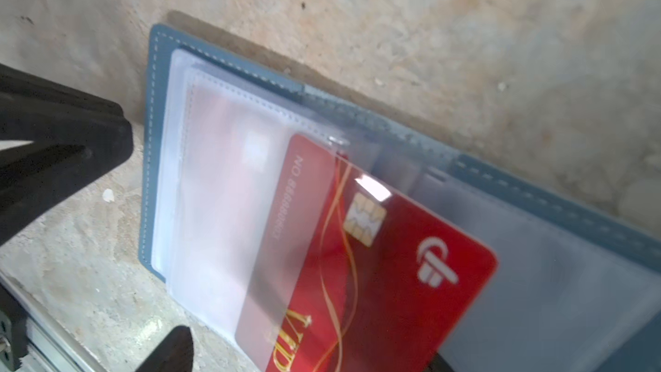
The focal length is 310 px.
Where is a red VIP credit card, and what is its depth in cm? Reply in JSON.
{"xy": [389, 275], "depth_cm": 7.6}
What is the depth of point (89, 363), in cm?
21.4
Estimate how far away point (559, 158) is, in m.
0.07
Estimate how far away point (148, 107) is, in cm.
11.7
